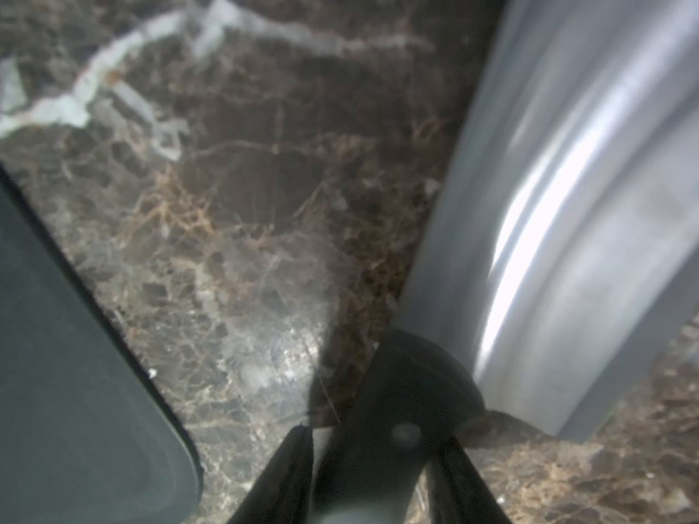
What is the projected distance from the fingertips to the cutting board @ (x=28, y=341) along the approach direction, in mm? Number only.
11
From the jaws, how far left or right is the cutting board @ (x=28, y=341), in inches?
4.3 left
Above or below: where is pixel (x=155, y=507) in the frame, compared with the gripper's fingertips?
below
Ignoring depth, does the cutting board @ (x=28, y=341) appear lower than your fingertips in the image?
no
